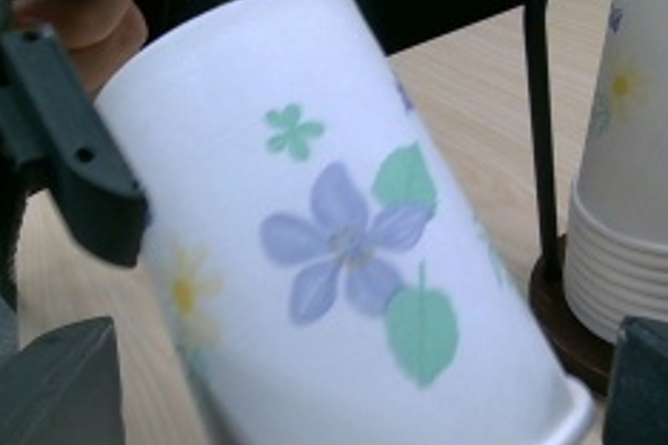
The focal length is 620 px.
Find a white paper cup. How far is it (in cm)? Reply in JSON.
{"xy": [395, 403], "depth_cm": 7.4}
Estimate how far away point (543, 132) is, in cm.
20.9
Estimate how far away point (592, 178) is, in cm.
19.6
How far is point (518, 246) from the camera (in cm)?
28.4
